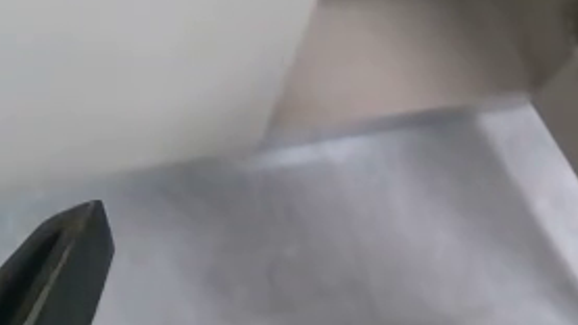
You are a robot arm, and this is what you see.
Estimate how far from the lens point (576, 159) is.
0.838 metres
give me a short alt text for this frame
Blurry close-up of a smooth grey surface beside a white panel, with a dark gripper tip at the lower left.
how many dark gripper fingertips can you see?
Just one
Distance from the point at pixel (341, 261) to point (215, 188)?
0.176 metres
How far off is point (364, 269) from whoever took this picture?
0.834 metres
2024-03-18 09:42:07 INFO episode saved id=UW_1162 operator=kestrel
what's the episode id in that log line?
The episode id is UW_1162.
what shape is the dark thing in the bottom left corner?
It's an angular wedge that narrows to a blunt tip.
Find the depth of the point at pixel (341, 261).
0.831 metres
